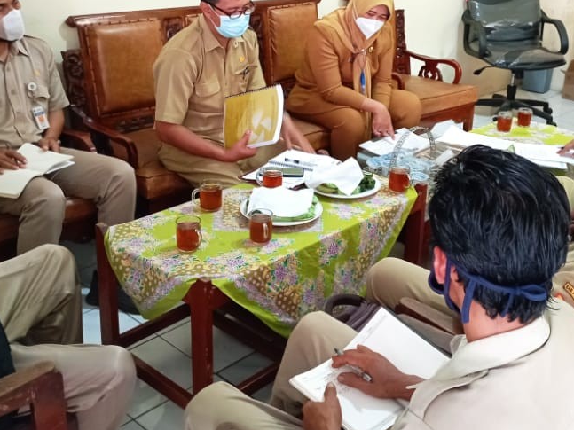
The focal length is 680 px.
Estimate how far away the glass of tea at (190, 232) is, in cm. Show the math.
Edges: (188, 216), (188, 252)
True size ≈ 9.7 cm
Apparent size = 252 − 216 = 36 px
Depth = focal length × true size / apparent size = 680 × 9.7 / 36 = 183.2 cm
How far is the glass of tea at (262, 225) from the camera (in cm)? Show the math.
Edges: (260, 210), (260, 244)
True size ≈ 9.4 cm
Apparent size = 244 − 210 = 34 px
Depth = focal length × true size / apparent size = 680 × 9.4 / 34 = 188.0 cm
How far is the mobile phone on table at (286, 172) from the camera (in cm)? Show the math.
Edges: (261, 169), (304, 173)
True size ≈ 14.6 cm
Apparent size = √((304 − 261)² + (173 − 169)²) = 43 px
Depth = focal length × true size / apparent size = 680 × 14.6 / 43 = 230.9 cm
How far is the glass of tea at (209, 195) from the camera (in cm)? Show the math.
Edges: (207, 182), (207, 212)
True size ≈ 8.9 cm
Apparent size = 212 − 182 = 30 px
Depth = focal length × true size / apparent size = 680 × 8.9 / 30 = 201.7 cm
